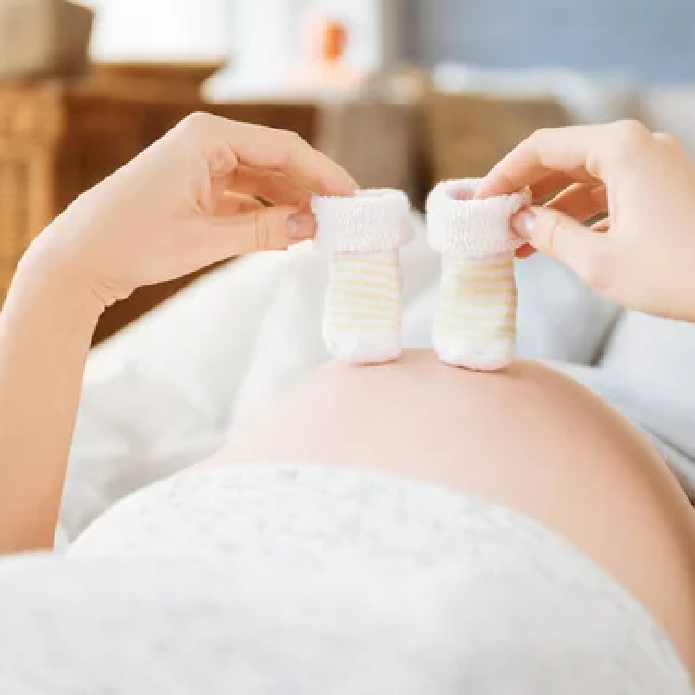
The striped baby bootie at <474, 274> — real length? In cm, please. 9.5 centimeters
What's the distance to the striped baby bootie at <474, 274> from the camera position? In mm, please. 927 millimeters
